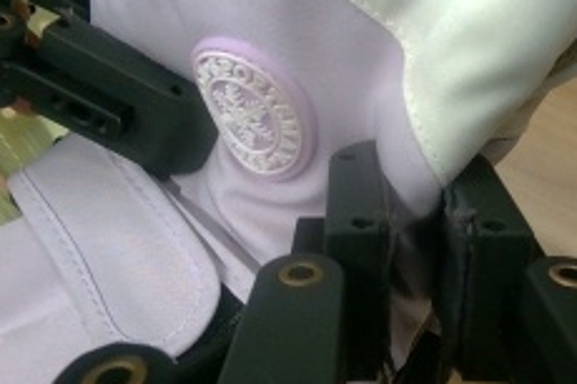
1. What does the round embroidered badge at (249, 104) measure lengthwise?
That's around 2.4 centimetres.
